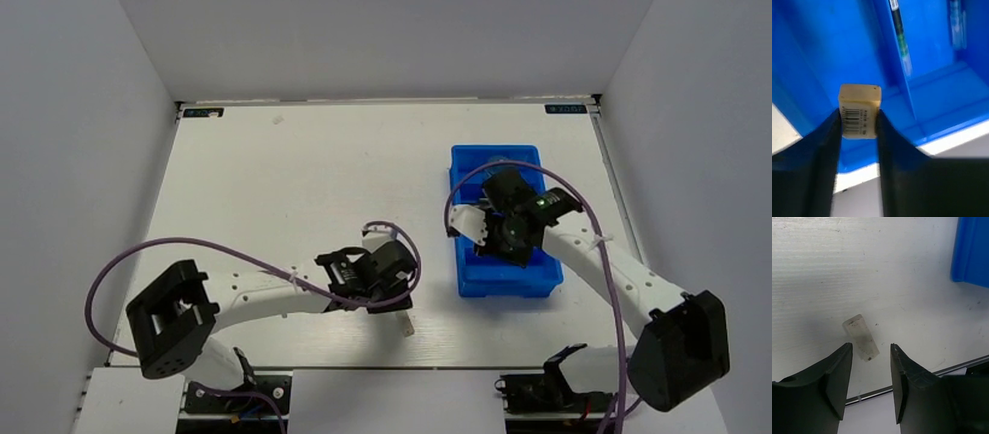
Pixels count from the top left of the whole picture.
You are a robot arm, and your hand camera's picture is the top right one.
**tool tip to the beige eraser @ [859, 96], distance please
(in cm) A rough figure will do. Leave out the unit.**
2

